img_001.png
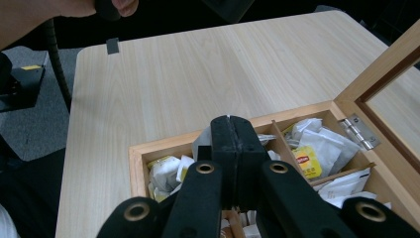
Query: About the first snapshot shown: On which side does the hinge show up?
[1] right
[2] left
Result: [1] right
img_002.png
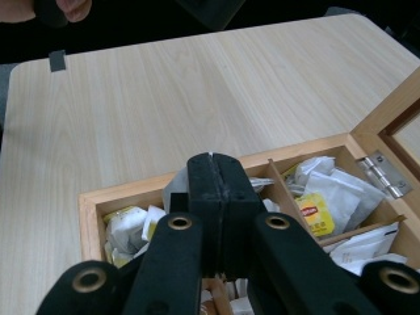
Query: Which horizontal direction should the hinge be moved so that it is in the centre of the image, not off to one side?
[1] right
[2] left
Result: [2] left
